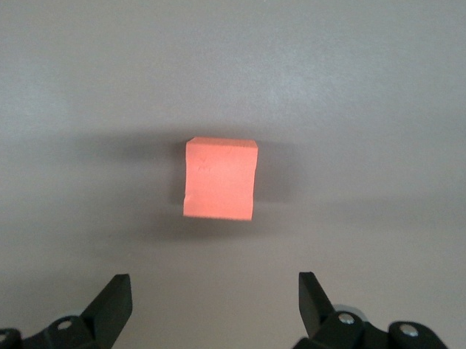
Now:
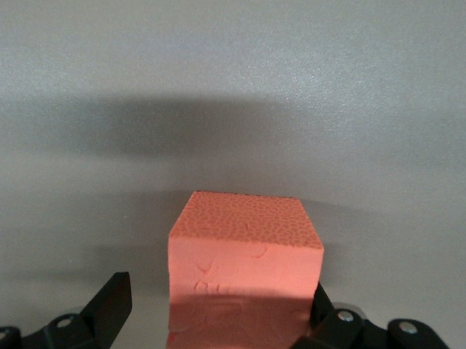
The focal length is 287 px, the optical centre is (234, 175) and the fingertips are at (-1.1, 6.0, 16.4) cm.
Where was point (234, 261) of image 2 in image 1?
[216, 156]
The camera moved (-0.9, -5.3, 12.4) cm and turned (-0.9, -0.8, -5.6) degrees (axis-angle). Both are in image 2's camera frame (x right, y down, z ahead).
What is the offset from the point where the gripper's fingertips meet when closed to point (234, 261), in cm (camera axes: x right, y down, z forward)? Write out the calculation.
Same point in image 1: (216, 156)
Lens distortion: small
Without the rotation = (216, 156) rotated by (0.9, 0.8, 5.6) degrees = (222, 150)
Parallax in y = 150 - 261 = -111 px
Pixels from centre = 150 - 175 = -25 px
Depth = (focal length · move down - pixels from centre · move ahead) / parallax = (287 · (-5.3) - (-25) · 12.4) / (-111) = (-1521.1 - (-310)) / (-111) = -1211.1 / (-111) = 10.9 cm
Right of the camera = (x - centre x) · depth / focal length = (234 - 234) · 10.9 / 287 = 0.0 cm
Down from the camera = (y - centre y) · depth / focal length = (261 - 175) · 10.9 / 287 = 3.3 cm
Offset = (right, down, depth) - fingertips = (0.0, 3.3, 10.9) - (-1.1, 6.0, 16.4) = (1.1, -2.7, -5.5) cm
Between the fingers? no
